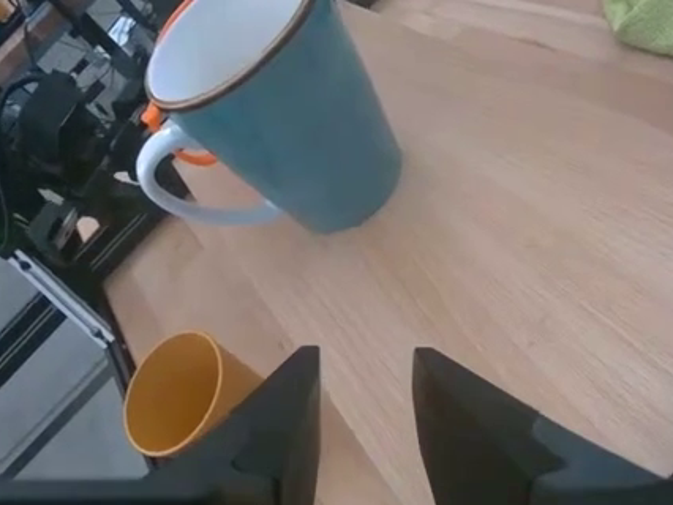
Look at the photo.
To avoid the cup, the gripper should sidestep right.
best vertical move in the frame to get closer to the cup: up
